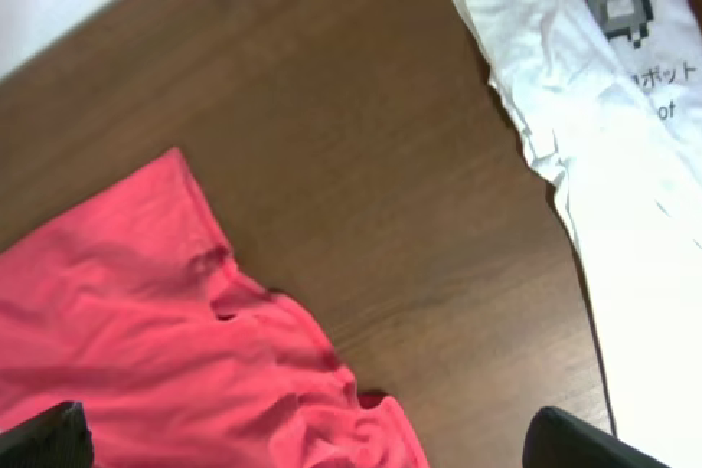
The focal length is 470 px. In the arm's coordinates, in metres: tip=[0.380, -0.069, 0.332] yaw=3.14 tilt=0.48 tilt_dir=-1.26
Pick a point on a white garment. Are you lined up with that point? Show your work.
White garment: at (649, 164)
Going straight down, the gripper lands at: (369, 307)
Error right in the picture ≈ 0.230 m
Error up in the picture ≈ 0.122 m
Picture right, in the arm's axes = (cos(yaw), sin(yaw)) = (cos(3.14), sin(3.14)) = (-1.000, 0.002)
Picture up, in the arm's axes = (-sin(yaw), cos(yaw)) = (-0.002, -1.000)
Move = error right × picture right + error up × picture up = 0.230 × (-1.000, 0.002) + 0.122 × (-0.002, -1.000) = (-0.230, -0.122) m
Target = tip + move = (0.380, -0.069) + (-0.230, -0.122) = (0.150, -0.191) m
Distance to move = √((-0.230)² + (-0.122)²) = 0.260 m
Lined up (within 0.02 m)? 0.260 ≥ 0.02, so no
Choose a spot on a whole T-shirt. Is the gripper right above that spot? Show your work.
Whole T-shirt: at (114, 318)
Going straight down, the gripper lands at: (369, 307)
Error right in the picture ≈ -0.252 m
Error up in the picture ≈ -0.015 m
Picture right, in the arm's axes = (cos(yaw), sin(yaw)) = (cos(3.14), sin(3.14)) = (-1.000, 0.002)
Picture up, in the arm's axes = (-sin(yaw), cos(yaw)) = (-0.002, -1.000)
Move = error right × picture right + error up × picture up = -0.252 × (-1.000, 0.002) + (-0.015) × (-0.002, -1.000) = (0.252, 0.014) m
Target = tip + move = (0.380, -0.069) + (0.252, 0.014) = (0.632, -0.055) m
Distance to move = √(0.252² + 0.014²) = 0.252 m
Lined up (within 0.02 m)? 0.252 ≥ 0.02, so no
